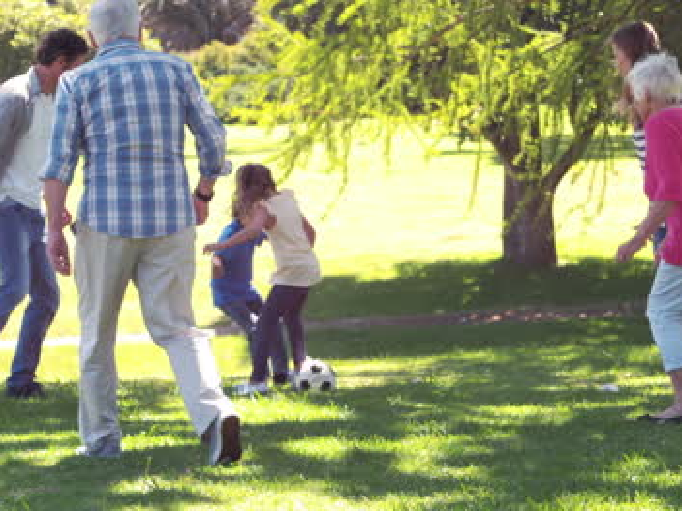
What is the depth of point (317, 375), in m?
15.615
